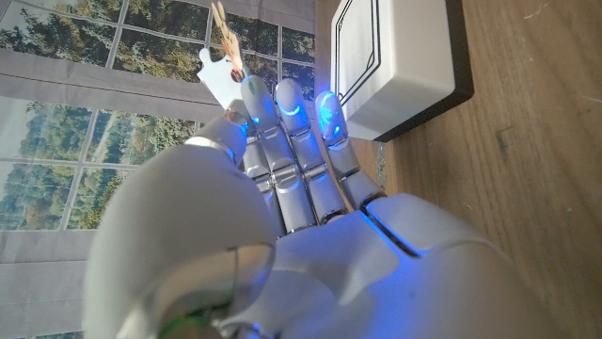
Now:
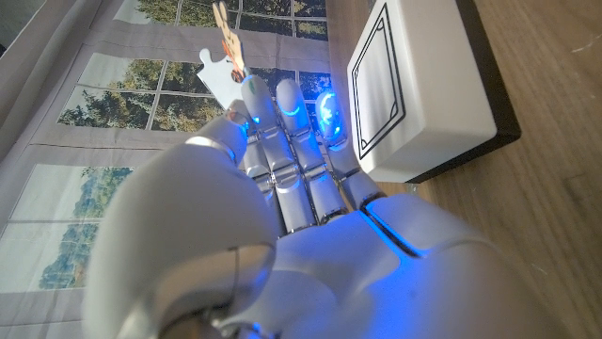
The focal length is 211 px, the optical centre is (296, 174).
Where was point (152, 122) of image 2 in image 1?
[114, 60]
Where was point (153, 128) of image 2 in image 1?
[115, 67]
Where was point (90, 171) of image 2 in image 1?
[38, 107]
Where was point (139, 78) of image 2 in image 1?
[96, 5]
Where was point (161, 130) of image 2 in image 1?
[124, 70]
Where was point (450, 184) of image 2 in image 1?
[411, 141]
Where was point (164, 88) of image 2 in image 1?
[127, 21]
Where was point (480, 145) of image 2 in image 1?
[440, 101]
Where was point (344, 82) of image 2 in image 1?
[328, 44]
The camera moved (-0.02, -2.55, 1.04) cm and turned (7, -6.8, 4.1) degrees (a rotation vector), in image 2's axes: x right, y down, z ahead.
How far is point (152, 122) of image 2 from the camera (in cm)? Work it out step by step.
Match in image 1: (114, 60)
Lens distortion: small, but non-square pixels can throw off triangulation
Estimated depth ≈ 53.8 cm
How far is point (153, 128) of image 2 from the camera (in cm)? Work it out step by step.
Match in image 1: (115, 67)
Lens distortion: small, but non-square pixels can throw off triangulation
Estimated depth ≈ 53.2 cm
